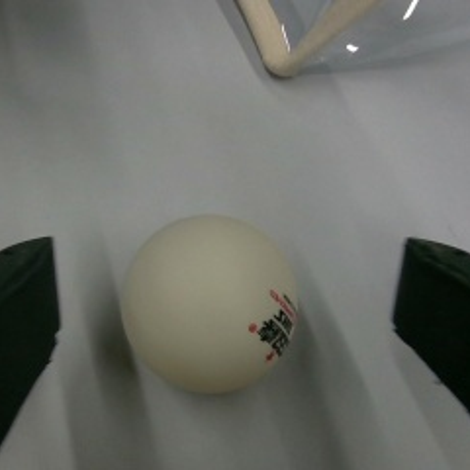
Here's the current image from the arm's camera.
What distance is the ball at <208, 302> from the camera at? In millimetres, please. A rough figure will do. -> 82 millimeters.
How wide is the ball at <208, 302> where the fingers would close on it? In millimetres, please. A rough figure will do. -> 38 millimeters.
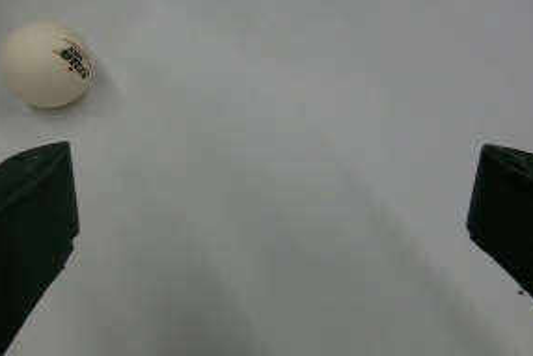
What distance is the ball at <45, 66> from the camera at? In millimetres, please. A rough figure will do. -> 172 millimeters.
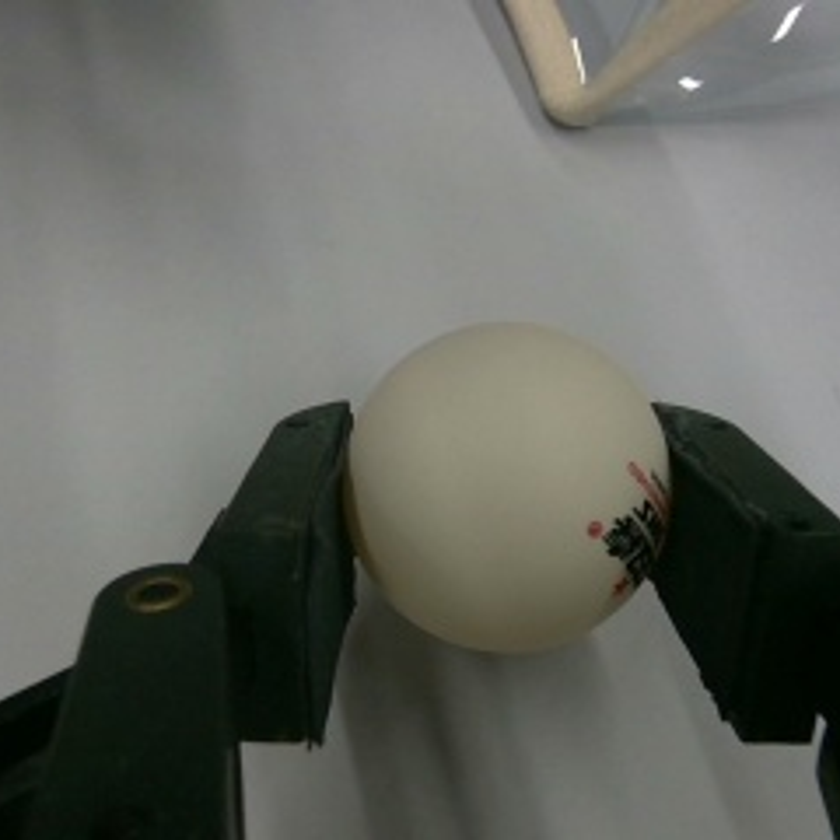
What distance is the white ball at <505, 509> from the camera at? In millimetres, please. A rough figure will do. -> 67 millimeters.
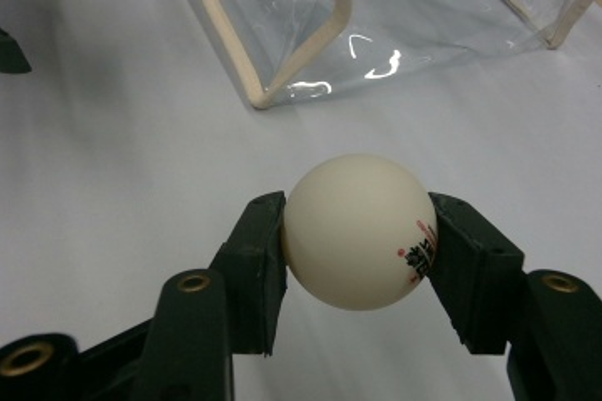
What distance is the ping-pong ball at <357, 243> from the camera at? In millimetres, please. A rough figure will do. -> 68 millimeters.
